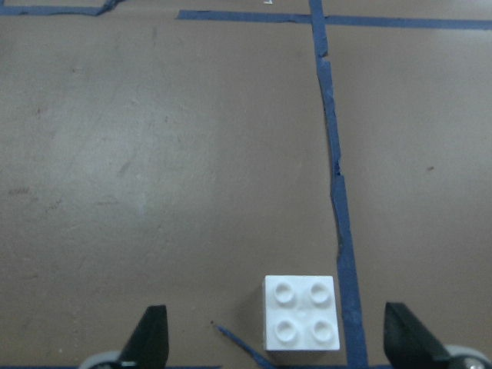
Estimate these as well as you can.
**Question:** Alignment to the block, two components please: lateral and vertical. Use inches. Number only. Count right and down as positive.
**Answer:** (0.5, 0.1)

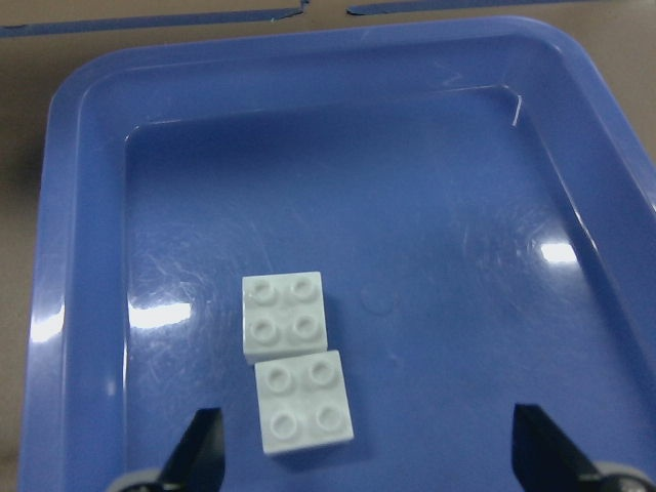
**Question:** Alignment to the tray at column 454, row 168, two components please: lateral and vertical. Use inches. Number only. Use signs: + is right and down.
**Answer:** (2.1, -3.4)

